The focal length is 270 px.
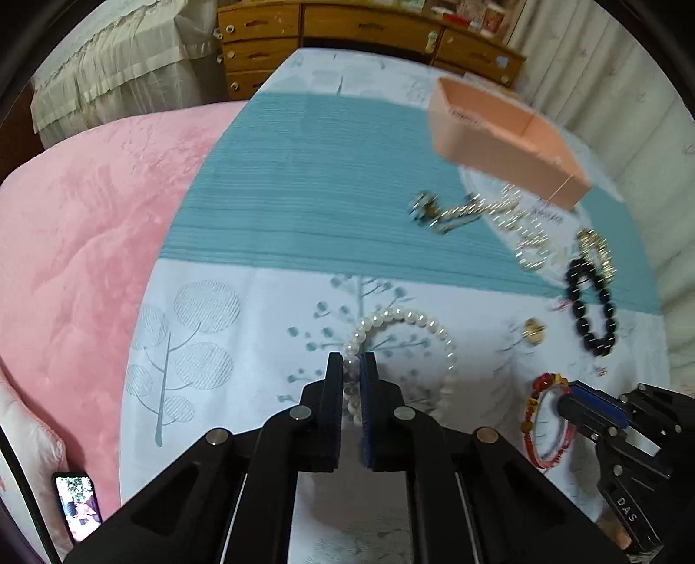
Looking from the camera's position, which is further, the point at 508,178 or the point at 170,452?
the point at 508,178

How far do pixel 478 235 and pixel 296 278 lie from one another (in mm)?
136

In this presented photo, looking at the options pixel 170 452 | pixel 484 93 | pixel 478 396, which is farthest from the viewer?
pixel 484 93

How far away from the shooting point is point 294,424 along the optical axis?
0.072 m

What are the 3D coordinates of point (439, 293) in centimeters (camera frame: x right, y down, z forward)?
(5.8, 0.0, 15.9)

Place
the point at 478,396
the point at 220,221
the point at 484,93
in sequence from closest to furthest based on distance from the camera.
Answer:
1. the point at 478,396
2. the point at 220,221
3. the point at 484,93

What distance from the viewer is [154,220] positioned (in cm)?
30.3

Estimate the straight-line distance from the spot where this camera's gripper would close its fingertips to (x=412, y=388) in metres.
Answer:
0.040

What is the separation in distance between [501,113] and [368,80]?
17.7 cm

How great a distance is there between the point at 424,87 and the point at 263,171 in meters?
0.279

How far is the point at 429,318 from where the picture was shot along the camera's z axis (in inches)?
5.94

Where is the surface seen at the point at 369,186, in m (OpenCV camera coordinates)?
(0.018, -0.080, 0.186)

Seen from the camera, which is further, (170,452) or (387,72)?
(387,72)

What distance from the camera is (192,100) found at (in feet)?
2.550

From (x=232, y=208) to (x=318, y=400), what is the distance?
14.5 cm

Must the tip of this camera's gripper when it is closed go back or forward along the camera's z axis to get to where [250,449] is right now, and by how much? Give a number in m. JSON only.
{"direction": "back", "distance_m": 0.064}

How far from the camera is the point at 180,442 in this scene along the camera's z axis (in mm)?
110

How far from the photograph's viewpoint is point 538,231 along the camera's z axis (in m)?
0.195

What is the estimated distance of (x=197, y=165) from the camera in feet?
1.118

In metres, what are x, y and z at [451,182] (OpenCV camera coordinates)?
(0.090, -0.095, 0.200)

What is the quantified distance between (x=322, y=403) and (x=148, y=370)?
11.5cm

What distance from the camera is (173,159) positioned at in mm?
342

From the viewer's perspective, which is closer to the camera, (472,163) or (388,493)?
(388,493)

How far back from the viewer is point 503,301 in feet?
0.533

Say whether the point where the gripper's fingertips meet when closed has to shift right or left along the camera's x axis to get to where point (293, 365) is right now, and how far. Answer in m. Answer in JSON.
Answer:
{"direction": "left", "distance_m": 0.027}

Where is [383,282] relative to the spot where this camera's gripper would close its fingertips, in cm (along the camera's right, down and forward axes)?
(2.3, -4.2, 2.7)

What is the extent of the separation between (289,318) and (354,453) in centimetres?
8.1
